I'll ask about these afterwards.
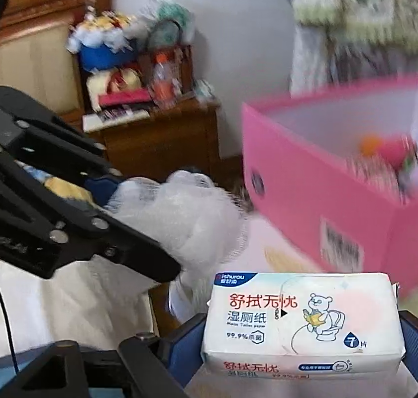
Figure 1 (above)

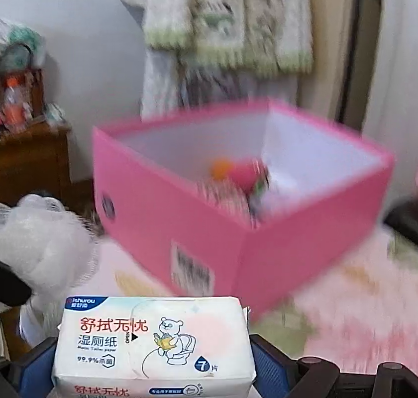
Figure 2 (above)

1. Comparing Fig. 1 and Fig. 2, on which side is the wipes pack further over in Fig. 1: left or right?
Right.
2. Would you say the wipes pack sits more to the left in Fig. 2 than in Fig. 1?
Yes.
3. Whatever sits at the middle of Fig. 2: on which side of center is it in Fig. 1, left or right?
Right.
